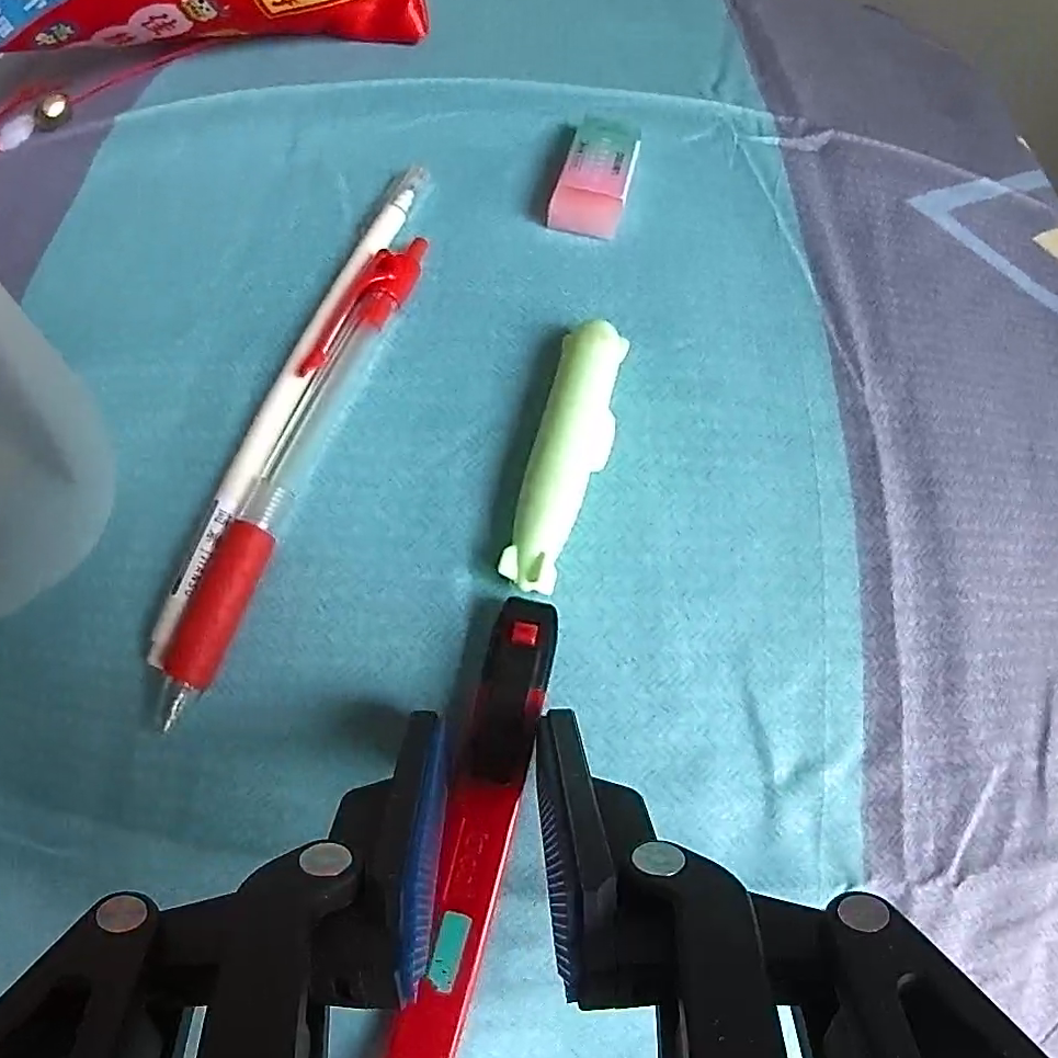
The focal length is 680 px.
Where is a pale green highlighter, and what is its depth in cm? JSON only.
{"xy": [568, 454], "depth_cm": 13.9}
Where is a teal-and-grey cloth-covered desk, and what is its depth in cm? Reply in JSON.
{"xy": [721, 575], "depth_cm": 14.1}
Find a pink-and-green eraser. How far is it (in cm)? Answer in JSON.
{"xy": [595, 174], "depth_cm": 16.8}
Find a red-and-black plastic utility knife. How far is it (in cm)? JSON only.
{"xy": [475, 832], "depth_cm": 11.9}
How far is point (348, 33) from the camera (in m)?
0.206
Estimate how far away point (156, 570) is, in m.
0.142
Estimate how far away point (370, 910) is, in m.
0.072
